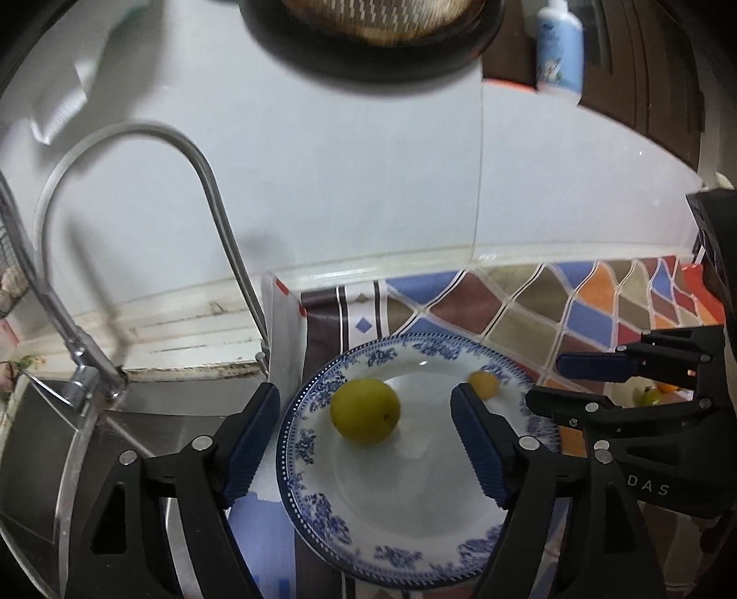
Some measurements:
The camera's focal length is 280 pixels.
- true distance the small orange-brown fruit at (484, 385) to the curved metal faucet at (217, 221) (centimeters): 23
- true distance the surface at (201, 308) to the blue-patterned plate at (318, 502) (centimeters): 25
- true distance the surface at (263, 416) to the yellow-green fruit at (365, 411) (centimeters): 9
- true distance the white tiled wall at (346, 184) to the surface at (125, 369) (centimeters): 37
